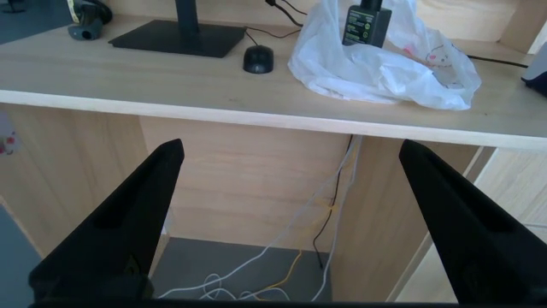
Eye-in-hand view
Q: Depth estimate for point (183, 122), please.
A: 902 millimeters.
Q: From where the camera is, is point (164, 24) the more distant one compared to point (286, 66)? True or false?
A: True.
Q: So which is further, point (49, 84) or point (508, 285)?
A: Point (49, 84).
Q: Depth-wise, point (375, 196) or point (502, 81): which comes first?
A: Point (502, 81).
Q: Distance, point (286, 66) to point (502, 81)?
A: 382 millimeters.
